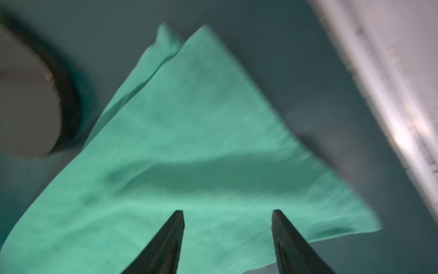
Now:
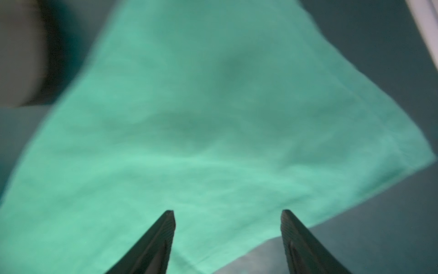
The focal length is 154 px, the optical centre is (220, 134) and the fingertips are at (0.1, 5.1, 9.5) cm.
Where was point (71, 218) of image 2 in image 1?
[77, 254]
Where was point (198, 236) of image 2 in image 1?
[188, 265]
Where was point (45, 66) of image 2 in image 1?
[60, 128]
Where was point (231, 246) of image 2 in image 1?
[217, 272]
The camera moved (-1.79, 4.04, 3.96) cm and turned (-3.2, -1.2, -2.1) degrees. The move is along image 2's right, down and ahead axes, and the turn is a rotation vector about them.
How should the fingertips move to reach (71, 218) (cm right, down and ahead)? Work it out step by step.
Match in image 1: (77, 254)
Lens distortion: small, but non-square pixels can throw off triangulation
Depth by eye ≈ 19.7 cm
Right of the camera ≈ -19.2 cm
Down from the camera ≈ 10.1 cm
From the fingertips = (right, down, depth) - fingertips = (-19.2, 10.1, 19.7) - (0.1, 5.1, 9.5) = (-19.3, 5.0, 10.2) cm
Would closing now pinch that exact spot? no
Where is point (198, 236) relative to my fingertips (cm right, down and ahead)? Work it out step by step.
Match in image 1: (188, 265)
Lens distortion: small, but non-square pixels can throw off triangulation
Depth by eye ≈ 16.7 cm
Right of the camera ≈ -2.5 cm
Down from the camera ≈ 10.3 cm
From the fingertips = (right, down, depth) - fingertips = (-2.5, 10.3, 16.7) - (0.1, 5.1, 9.5) = (-2.6, 5.2, 7.2) cm
Would closing now pinch that exact spot? no
